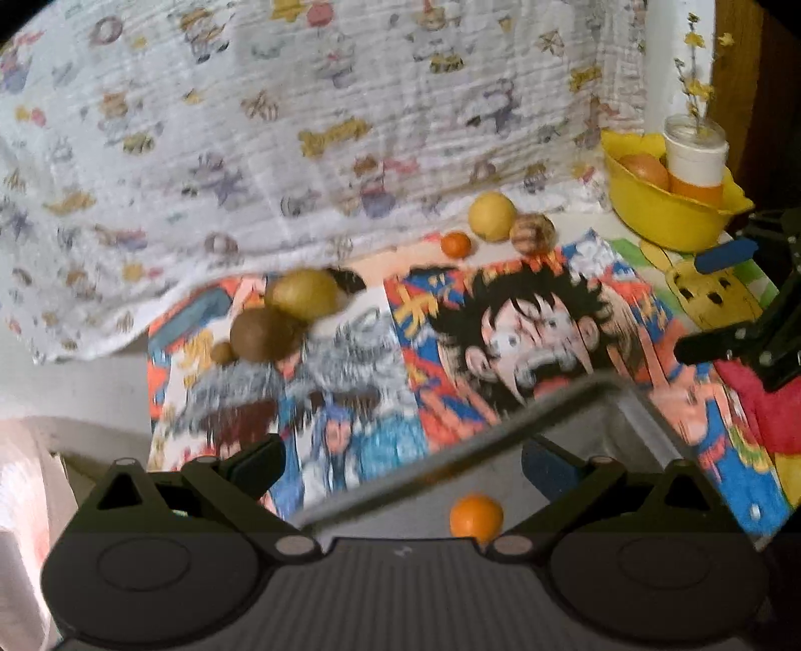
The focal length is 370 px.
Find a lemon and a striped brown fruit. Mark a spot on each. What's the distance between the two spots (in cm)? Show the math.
Lemon: pixel (490, 218), depth ≈ 39.0 cm
Striped brown fruit: pixel (532, 236), depth ≈ 36.6 cm
Gap in the image plane ≈ 4.7 cm
Depth gap = 39.0 − 36.6 = 2.4 cm
Distance = √(gap in the image plane² + depth gap²) = √(4.7² + 2.4²) = 5.3 cm
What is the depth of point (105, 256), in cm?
33.3
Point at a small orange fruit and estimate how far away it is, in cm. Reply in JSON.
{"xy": [476, 516], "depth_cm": 21.5}
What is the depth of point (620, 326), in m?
0.32
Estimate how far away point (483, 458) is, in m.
0.27
